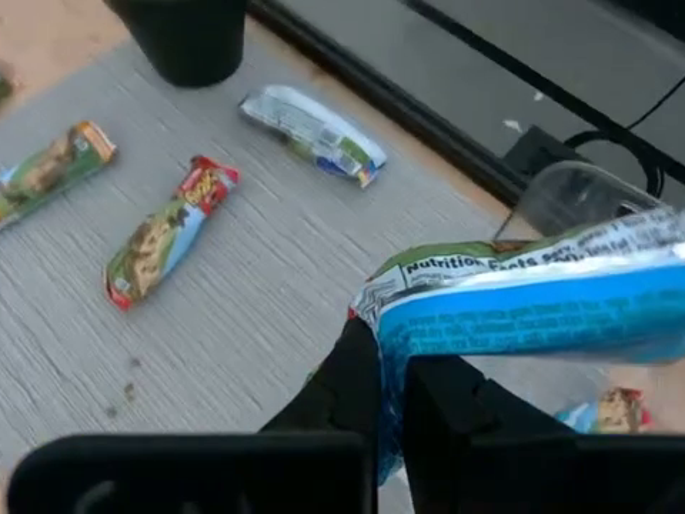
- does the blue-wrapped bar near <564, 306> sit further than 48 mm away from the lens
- yes
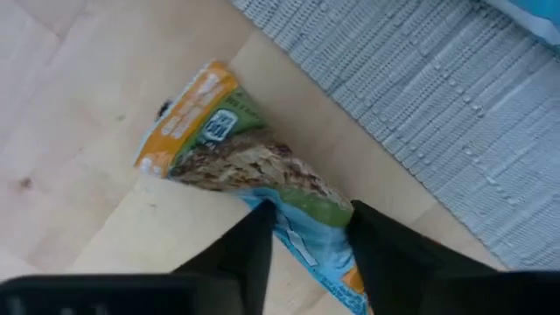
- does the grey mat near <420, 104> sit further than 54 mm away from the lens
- yes
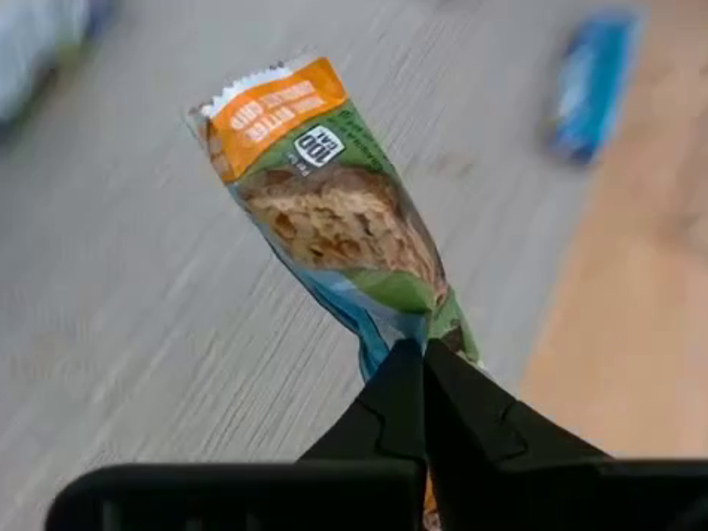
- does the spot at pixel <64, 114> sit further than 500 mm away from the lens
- no
